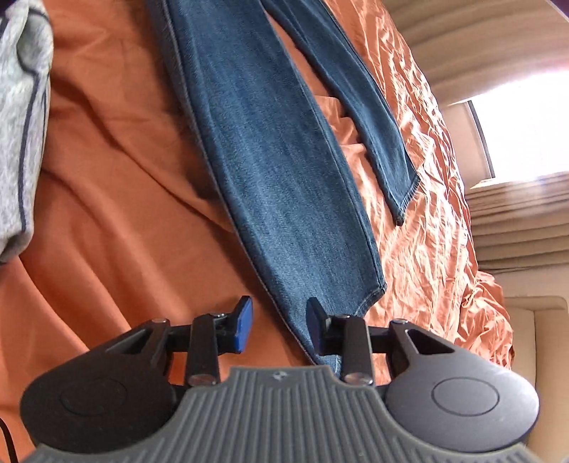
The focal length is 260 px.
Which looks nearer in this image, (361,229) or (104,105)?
(104,105)

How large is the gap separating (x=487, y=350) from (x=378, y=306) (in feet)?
2.01

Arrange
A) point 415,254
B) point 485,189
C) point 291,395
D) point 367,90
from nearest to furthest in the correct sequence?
point 291,395, point 367,90, point 415,254, point 485,189

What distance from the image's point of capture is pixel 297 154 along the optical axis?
0.25 meters

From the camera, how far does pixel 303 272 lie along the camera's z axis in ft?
0.74

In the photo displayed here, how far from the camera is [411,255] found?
0.42 meters

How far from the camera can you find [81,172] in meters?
0.12

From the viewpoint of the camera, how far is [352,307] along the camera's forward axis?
284mm

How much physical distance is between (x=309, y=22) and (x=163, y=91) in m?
0.31

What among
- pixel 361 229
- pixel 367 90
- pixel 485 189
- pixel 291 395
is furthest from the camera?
pixel 485 189

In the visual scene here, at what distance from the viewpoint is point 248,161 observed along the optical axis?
18.1 cm

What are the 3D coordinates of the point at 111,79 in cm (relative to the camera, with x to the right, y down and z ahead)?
(-10.8, -10.1, 12.2)

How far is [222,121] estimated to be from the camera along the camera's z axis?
0.17m

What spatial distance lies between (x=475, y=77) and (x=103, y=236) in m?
1.81

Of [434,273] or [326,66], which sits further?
[434,273]

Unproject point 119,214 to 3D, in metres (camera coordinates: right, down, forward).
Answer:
(-0.092, -0.013, 0.132)

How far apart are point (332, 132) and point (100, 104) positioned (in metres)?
0.23

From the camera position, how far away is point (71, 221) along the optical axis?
11.2 centimetres

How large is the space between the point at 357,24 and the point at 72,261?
25.17 inches

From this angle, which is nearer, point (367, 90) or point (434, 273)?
point (367, 90)

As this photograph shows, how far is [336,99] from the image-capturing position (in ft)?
1.03

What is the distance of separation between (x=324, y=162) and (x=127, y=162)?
19.3 cm

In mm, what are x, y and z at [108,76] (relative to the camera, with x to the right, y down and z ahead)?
(-110, -103, 120)
